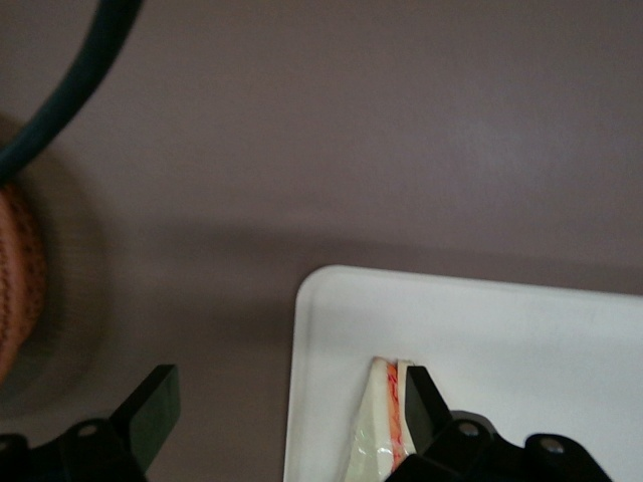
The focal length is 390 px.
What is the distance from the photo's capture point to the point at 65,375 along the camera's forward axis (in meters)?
0.363

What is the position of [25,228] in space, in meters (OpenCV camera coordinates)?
(-0.239, -0.014, 0.309)

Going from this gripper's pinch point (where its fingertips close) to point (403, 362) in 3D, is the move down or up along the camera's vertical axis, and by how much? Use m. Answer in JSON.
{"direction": "down", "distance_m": 0.043}

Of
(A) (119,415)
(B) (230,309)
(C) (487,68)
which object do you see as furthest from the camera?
(B) (230,309)

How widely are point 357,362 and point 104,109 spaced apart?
297 mm

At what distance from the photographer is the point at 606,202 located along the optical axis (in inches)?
11.33

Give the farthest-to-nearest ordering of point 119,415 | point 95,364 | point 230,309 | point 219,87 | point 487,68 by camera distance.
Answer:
point 95,364 → point 230,309 → point 219,87 → point 487,68 → point 119,415

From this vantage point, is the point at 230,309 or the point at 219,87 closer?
the point at 219,87

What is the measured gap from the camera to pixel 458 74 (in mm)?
287

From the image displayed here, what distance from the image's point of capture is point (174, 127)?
31.8cm

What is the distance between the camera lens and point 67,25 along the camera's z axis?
0.316 metres

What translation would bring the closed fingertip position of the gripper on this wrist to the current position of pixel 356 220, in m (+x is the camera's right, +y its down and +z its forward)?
(0.038, -0.073, 0.148)

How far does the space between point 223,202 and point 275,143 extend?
2.57 inches

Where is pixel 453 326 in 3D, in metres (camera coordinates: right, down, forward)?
(0.104, 0.065, 0.313)

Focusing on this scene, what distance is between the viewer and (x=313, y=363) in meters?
0.329

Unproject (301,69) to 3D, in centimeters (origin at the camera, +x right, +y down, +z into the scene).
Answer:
(-1.7, -13.6, 30.0)

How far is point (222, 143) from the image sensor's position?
315 mm

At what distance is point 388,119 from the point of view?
0.297m

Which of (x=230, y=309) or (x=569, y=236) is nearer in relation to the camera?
(x=569, y=236)

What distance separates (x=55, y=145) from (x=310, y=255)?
9.39 inches

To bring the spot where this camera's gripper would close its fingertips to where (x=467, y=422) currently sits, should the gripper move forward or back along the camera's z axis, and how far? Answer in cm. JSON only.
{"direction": "back", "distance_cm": 5.7}

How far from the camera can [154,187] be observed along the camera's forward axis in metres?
0.327

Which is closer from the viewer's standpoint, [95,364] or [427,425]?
[427,425]

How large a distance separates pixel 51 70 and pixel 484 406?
0.455 meters

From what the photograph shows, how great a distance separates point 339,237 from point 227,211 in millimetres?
95

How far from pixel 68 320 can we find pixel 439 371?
332 millimetres

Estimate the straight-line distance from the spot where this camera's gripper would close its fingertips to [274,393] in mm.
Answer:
198
